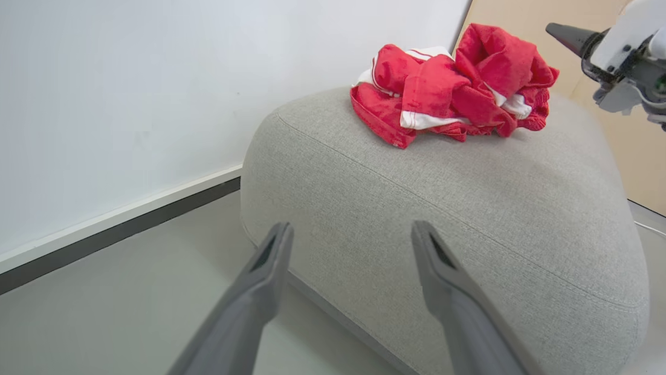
The depth of the point at x=280, y=263 is 0.09 m.
From the lens, the point at x=439, y=136 is about 0.39 m away.
Relative to the camera, the point at x=340, y=207 sits at a depth of 0.36 m.
Comparing the point at x=603, y=20 with the point at x=321, y=283, the object at greater depth is the point at x=603, y=20.
Between the point at x=515, y=97 and the point at x=141, y=329, the one lying at greater depth is the point at x=141, y=329.
